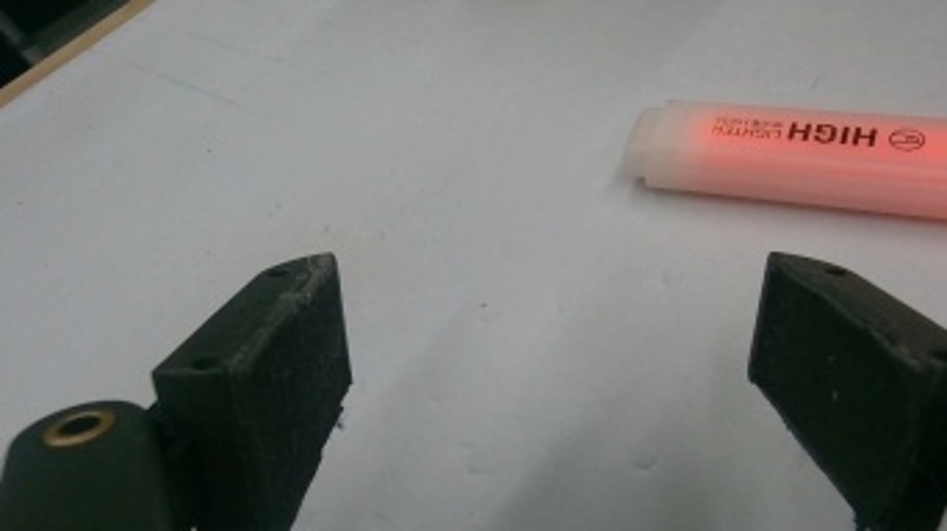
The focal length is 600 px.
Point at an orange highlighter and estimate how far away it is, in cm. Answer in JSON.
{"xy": [876, 156], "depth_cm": 13.5}
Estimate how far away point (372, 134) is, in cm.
21.3
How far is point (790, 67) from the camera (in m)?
0.178
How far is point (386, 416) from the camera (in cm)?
14.5
